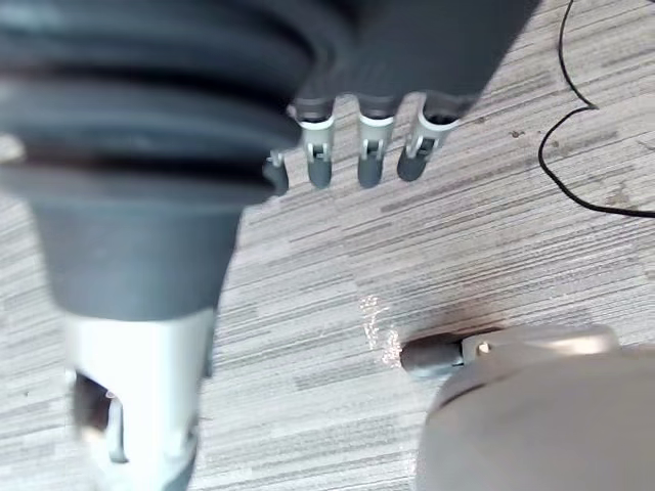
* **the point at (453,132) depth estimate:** 624 mm
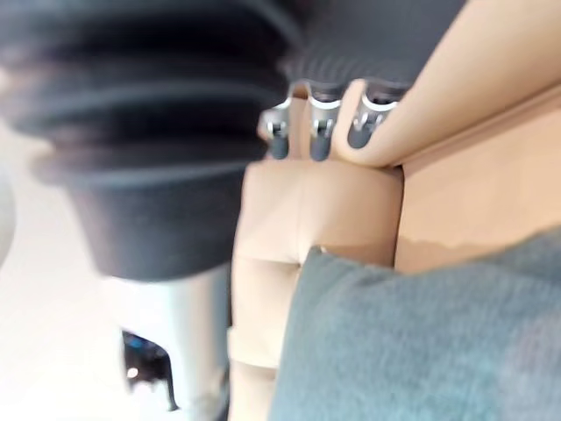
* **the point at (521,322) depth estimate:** 78 mm
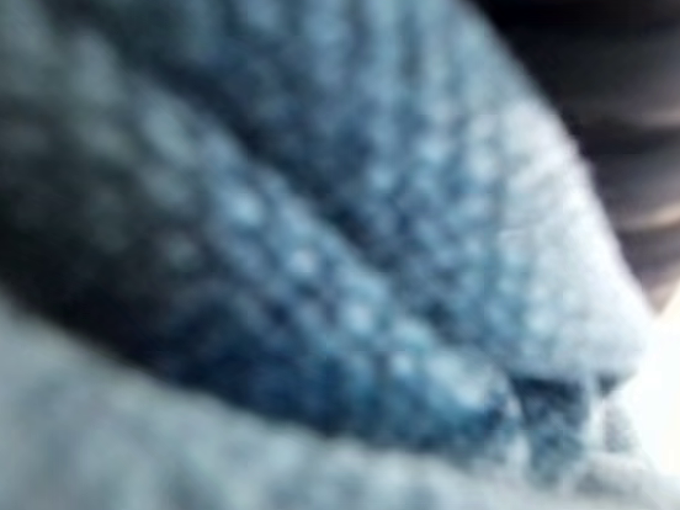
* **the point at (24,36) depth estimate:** 85 mm
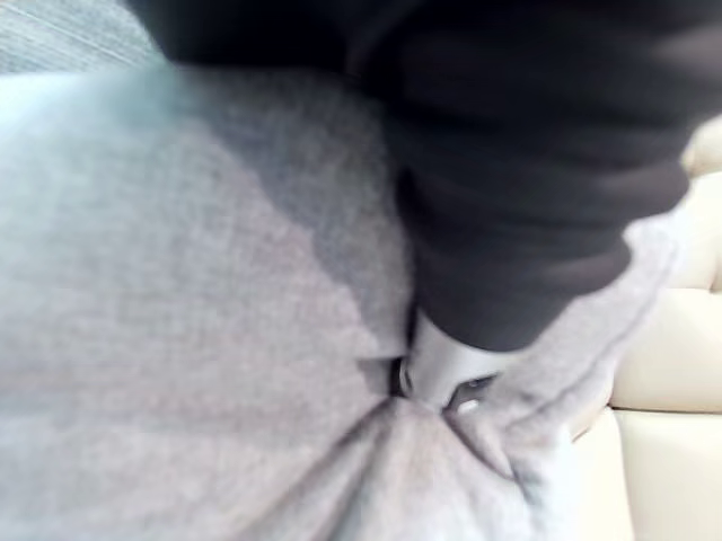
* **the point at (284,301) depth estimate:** 77 mm
